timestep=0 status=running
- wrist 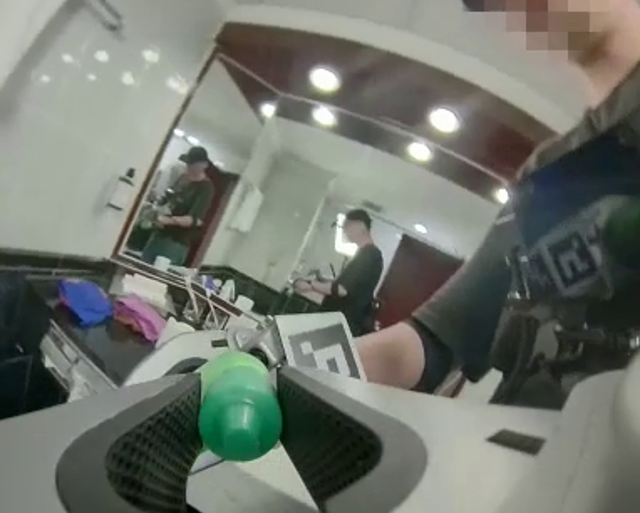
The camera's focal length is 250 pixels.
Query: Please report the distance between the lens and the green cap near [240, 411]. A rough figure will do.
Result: Approximately 81 millimetres.
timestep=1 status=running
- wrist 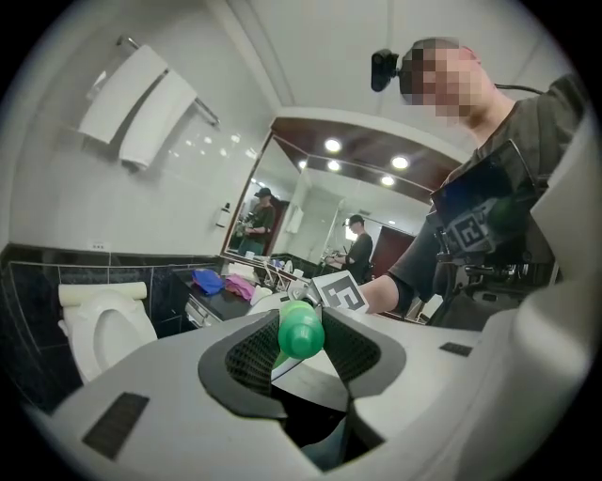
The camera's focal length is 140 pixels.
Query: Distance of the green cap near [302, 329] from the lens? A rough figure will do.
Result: Approximately 83 millimetres.
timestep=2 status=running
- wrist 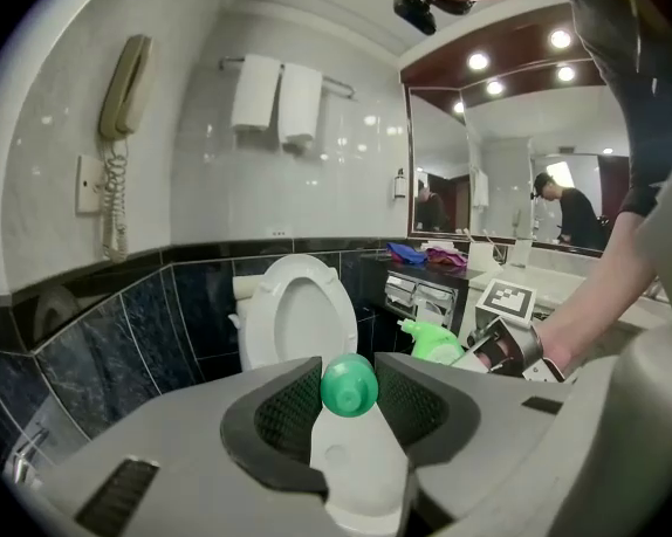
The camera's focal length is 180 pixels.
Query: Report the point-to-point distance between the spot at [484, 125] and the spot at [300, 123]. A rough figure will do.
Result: Approximately 2167 millimetres.
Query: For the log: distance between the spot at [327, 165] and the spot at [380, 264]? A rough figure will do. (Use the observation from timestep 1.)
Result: Approximately 1757 millimetres.
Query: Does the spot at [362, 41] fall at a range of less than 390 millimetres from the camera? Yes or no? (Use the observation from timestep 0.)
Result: No.
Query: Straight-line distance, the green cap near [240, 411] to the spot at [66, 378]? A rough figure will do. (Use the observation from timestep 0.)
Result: Approximately 784 millimetres.
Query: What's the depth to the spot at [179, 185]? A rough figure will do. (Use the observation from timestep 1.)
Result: Approximately 563 millimetres.
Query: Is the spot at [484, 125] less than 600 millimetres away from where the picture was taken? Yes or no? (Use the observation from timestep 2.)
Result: No.
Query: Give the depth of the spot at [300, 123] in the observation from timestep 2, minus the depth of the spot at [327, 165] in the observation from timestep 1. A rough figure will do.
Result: -719 millimetres.
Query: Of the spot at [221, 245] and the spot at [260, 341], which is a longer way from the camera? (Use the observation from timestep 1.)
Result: The spot at [221, 245].
